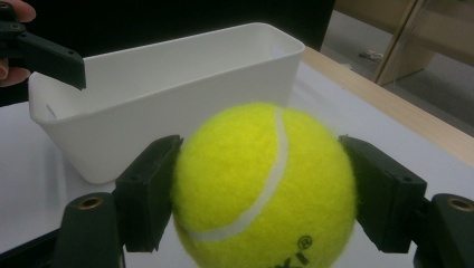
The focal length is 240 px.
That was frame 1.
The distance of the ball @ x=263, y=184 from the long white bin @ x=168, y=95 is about 17.5 centimeters.
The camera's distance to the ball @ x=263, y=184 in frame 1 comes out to 6.6 centimeters.
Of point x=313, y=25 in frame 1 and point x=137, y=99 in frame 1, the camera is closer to point x=137, y=99 in frame 1.
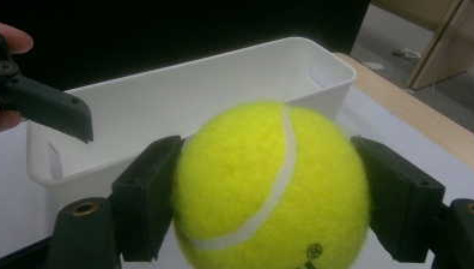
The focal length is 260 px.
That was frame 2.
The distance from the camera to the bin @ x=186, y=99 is 27.4 centimeters.
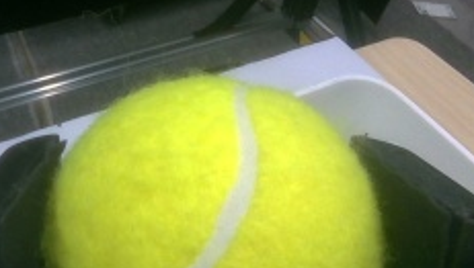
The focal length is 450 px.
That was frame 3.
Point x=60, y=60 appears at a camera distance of 124.1 centimeters.
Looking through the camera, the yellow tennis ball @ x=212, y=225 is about 6.9 centimeters away.
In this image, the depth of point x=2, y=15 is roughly 113.0 centimeters.
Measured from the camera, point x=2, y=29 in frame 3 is 116.2 centimeters away.
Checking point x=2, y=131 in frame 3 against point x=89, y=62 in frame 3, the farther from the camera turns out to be point x=89, y=62 in frame 3.
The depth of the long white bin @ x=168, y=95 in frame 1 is 22.0 centimeters.
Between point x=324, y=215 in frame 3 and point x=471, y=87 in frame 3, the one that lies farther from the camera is point x=471, y=87 in frame 3.
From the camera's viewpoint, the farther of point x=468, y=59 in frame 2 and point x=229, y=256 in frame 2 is point x=468, y=59 in frame 2.
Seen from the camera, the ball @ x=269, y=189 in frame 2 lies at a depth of 6.7 centimeters.
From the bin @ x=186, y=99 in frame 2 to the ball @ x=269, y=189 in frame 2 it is 22.3 centimeters.
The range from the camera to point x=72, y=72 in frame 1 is 16.2 centimeters.
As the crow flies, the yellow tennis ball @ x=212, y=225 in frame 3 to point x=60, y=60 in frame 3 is 129.9 centimeters.
